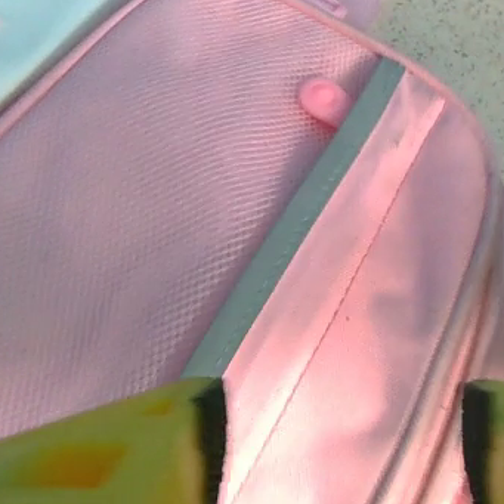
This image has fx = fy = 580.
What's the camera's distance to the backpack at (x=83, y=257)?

The camera is separated from the backpack at (x=83, y=257) by 17.1 cm.

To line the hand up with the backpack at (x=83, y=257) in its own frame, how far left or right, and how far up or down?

The sideways and vertical offset from the gripper's axis to the backpack at (x=83, y=257) is 7.7 cm to the left and 2.1 cm down.

